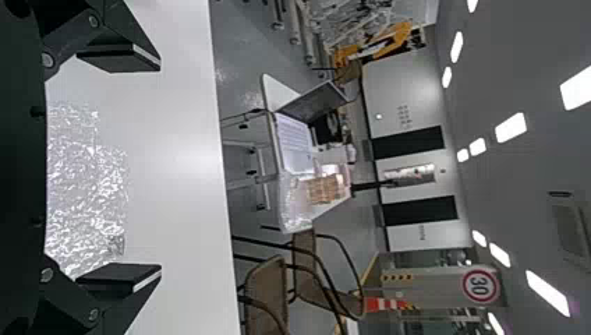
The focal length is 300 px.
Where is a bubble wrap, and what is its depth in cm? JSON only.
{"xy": [87, 164], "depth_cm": 31.8}
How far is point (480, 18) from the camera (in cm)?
510.8
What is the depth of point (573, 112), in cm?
289.2
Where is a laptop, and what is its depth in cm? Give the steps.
Pixel: (322, 99)
Edges: (283, 164), (324, 83)
Size in the image = sqrt((324 - 283)^2 + (164 - 83)^2) = 91 px
Physical size: about 32.9 cm
Depth = focal length * physical size / size in the image = 300 * 32.9 / 91 = 108.5 cm
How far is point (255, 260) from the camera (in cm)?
172.3
